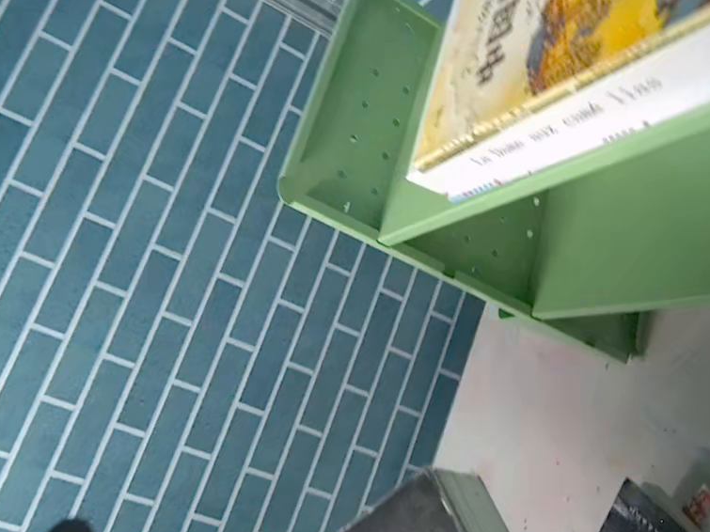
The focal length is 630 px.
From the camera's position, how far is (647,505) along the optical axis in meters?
0.471

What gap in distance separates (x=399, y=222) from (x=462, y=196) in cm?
9.6

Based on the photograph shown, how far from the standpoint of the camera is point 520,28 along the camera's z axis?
0.285 meters

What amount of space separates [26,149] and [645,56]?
692 mm

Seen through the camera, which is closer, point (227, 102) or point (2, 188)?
point (2, 188)

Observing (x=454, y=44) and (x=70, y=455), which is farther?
(x=70, y=455)

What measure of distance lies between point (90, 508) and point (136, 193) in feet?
1.098

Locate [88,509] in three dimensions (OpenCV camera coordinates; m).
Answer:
(-0.297, 0.250, 0.767)

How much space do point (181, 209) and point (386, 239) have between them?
0.382 metres

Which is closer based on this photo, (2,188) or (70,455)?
(2,188)

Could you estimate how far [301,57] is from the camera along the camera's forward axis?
2.675ft

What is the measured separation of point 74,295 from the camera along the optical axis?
74.5cm

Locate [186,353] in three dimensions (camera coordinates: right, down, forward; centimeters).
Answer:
(-20.0, 9.4, 79.2)

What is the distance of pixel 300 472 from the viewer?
2.784 feet

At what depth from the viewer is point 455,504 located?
0.677ft

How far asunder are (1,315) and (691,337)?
2.276 ft

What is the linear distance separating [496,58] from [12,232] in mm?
615

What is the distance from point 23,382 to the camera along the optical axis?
2.407 feet

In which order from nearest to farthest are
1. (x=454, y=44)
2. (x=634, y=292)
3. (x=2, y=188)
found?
(x=454, y=44) → (x=634, y=292) → (x=2, y=188)

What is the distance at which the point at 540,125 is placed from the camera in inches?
10.94

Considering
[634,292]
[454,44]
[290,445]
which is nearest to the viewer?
[454,44]

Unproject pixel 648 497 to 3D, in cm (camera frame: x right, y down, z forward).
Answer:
(21.2, 15.2, 47.2)

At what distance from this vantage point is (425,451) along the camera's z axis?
0.906 m
